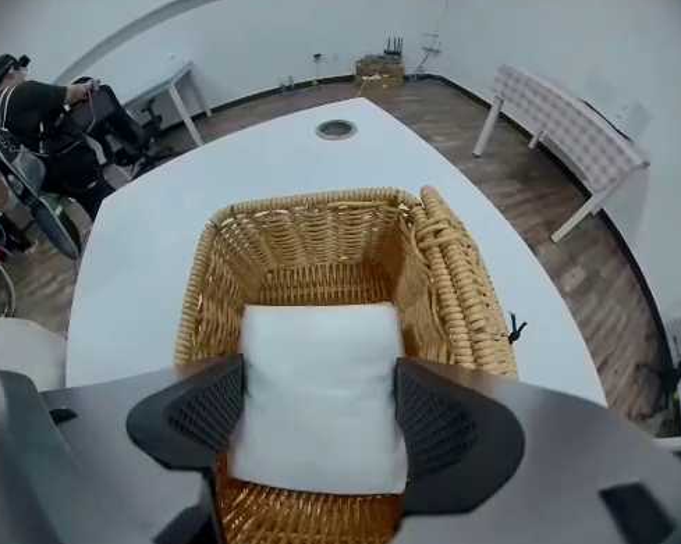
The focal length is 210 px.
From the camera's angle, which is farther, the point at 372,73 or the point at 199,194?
the point at 372,73

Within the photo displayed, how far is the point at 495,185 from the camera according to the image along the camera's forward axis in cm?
129.9

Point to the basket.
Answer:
[307, 210]

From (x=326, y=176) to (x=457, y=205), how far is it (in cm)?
16.9

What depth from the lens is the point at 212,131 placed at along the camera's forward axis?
163.1 centimetres

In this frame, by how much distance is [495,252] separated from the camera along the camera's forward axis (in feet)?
0.678

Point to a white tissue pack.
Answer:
[318,369]

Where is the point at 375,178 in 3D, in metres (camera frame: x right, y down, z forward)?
(0.046, -0.118, 0.252)

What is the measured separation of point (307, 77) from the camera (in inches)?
73.89

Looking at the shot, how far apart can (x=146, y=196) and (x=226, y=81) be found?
2544mm

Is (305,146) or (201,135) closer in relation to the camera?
(305,146)

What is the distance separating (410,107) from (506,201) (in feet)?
4.546

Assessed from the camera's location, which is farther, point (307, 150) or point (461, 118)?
point (461, 118)

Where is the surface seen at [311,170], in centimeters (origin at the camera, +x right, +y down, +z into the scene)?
(-3.8, -13.7, 26.0)

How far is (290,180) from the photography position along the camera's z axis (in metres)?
0.254

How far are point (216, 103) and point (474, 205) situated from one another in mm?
2862

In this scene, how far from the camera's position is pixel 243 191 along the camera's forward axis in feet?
0.813

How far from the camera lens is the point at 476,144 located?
138.9 centimetres

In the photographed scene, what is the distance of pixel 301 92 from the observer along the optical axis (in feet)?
6.307
